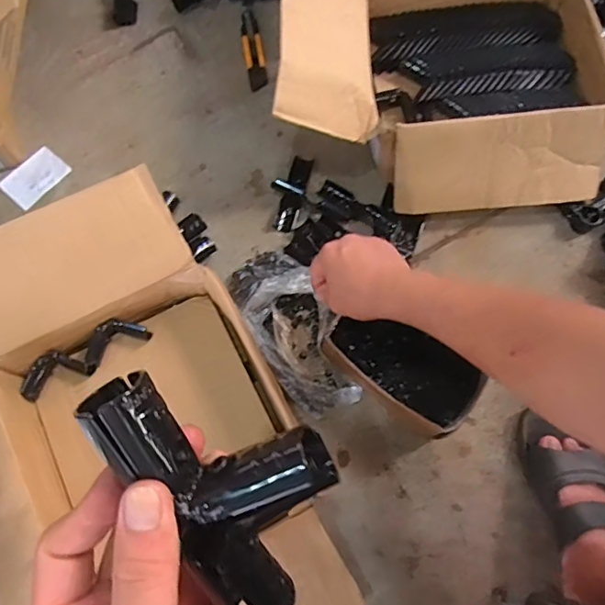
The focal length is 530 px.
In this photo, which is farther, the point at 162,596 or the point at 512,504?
the point at 512,504

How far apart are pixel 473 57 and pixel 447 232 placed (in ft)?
0.945

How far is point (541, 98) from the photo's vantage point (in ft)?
2.640

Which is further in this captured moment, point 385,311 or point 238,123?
point 238,123

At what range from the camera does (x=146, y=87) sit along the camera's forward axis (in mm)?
910

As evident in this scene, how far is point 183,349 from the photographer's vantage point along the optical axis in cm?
70.9

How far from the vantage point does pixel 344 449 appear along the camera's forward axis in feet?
2.345

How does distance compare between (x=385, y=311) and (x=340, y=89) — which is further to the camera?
(x=340, y=89)

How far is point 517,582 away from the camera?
672mm

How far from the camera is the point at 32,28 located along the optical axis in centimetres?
95.0

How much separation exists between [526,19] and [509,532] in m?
0.789

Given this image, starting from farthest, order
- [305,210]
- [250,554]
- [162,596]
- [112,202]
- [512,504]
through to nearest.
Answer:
[305,210], [512,504], [112,202], [250,554], [162,596]

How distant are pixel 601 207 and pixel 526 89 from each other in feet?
0.706

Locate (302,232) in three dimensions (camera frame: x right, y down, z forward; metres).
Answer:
(0.000, -0.106, 0.805)

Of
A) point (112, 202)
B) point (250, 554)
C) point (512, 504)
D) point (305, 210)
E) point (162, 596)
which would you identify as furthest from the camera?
point (305, 210)

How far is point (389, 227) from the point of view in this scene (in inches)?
31.83

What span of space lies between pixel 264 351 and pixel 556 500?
0.410 metres

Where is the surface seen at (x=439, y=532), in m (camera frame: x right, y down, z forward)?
(0.177, 0.297, 0.690)

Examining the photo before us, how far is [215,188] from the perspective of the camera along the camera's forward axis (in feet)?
2.771

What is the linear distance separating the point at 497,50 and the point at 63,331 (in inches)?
30.46

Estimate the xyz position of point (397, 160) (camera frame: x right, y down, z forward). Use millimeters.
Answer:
(134, -200, 743)

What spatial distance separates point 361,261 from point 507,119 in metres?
0.361

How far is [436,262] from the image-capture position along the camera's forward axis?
79.6 centimetres
